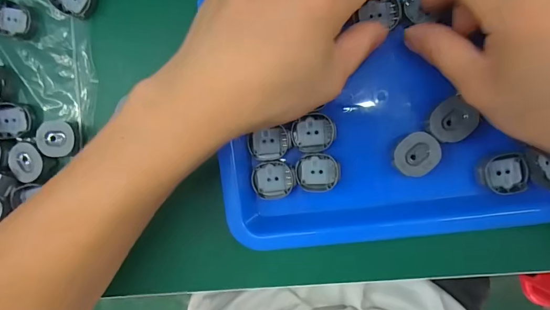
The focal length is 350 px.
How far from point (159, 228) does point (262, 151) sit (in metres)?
0.092

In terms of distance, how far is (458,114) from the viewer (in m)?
0.216

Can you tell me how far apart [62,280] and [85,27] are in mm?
173

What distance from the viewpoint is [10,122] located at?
0.831 feet

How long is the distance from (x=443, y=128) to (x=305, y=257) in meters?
0.145

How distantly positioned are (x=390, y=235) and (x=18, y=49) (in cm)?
29.3

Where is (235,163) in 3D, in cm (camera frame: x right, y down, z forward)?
(-2.5, 0.6, 22.9)

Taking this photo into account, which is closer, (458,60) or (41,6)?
(458,60)

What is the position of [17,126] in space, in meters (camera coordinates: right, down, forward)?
(-0.186, -0.021, 0.255)

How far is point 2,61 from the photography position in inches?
10.15

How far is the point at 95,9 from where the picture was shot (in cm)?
25.1

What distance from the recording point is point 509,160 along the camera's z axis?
0.725ft

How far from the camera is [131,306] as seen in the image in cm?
108.8

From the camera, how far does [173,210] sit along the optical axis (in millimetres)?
258

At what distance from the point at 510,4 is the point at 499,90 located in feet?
0.121

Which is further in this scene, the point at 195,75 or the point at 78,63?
the point at 78,63

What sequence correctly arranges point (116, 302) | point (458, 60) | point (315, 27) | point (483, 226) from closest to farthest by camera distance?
point (315, 27)
point (458, 60)
point (483, 226)
point (116, 302)

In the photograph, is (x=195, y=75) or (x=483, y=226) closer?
(x=195, y=75)

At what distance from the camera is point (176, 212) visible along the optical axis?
25.9cm

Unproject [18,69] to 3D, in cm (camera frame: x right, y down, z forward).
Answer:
(-18.6, -6.2, 25.7)

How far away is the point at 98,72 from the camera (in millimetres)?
256

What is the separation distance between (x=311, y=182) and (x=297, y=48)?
10.7 centimetres

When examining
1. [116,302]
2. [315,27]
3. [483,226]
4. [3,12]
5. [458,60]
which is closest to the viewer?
[315,27]
